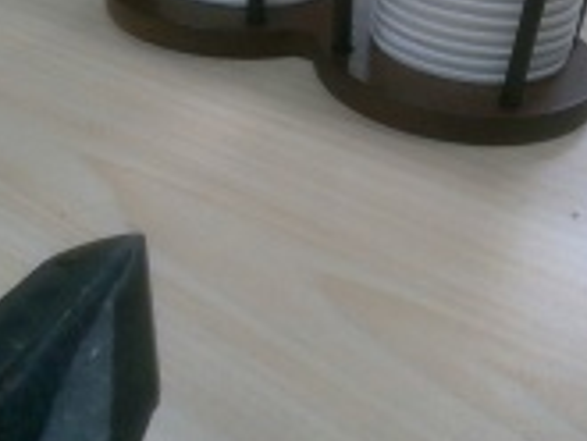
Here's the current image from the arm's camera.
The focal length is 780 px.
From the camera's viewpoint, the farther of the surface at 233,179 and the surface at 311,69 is the surface at 311,69.
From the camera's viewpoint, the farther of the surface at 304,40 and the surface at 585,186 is the surface at 304,40.
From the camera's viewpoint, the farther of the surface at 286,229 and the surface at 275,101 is the surface at 275,101.
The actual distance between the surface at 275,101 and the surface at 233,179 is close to 2 in.
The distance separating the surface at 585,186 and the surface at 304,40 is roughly 5 in.
